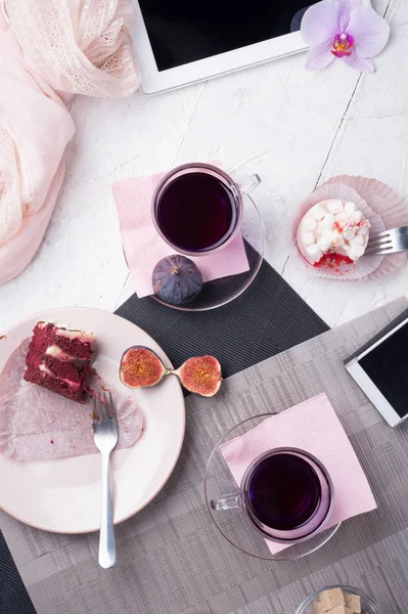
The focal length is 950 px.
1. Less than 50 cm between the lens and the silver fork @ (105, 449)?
No.
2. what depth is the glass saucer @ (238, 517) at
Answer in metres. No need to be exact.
0.89 m.
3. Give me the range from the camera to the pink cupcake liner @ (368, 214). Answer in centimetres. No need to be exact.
90 cm.
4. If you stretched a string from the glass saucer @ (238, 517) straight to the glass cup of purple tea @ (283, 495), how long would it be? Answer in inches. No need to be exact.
2 in.
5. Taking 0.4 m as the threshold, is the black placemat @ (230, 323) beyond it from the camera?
Yes.
